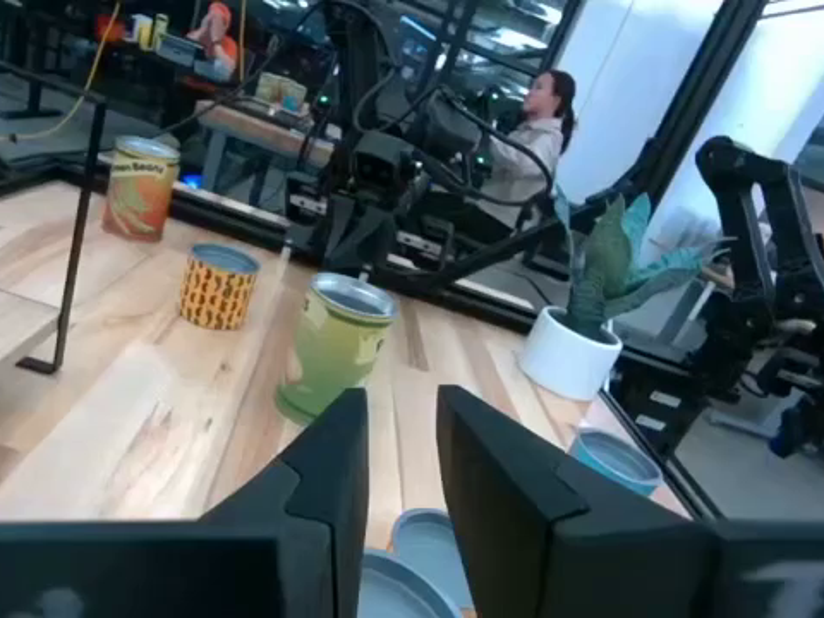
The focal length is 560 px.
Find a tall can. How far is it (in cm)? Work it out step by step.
Location: (351, 309)
Edges: (295, 339), (373, 366)
Apparent size = √((373 - 295)² + (366 - 339)²) = 83 px
True size ≈ 5.9 cm
Depth = focal length · true size / apparent size = 560 · 5.9 / 83 = 39.8 cm
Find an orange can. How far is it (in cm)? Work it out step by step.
Location: (145, 162)
Edges: (128, 238), (151, 141)
Apparent size = √((151 - 128)² + (238 - 141)²) = 100 px
True size ≈ 10.9 cm
Depth = focal length · true size / apparent size = 560 · 10.9 / 100 = 61.0 cm
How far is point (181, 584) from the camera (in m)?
0.036
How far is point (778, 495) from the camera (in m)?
2.370
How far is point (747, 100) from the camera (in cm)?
375.4
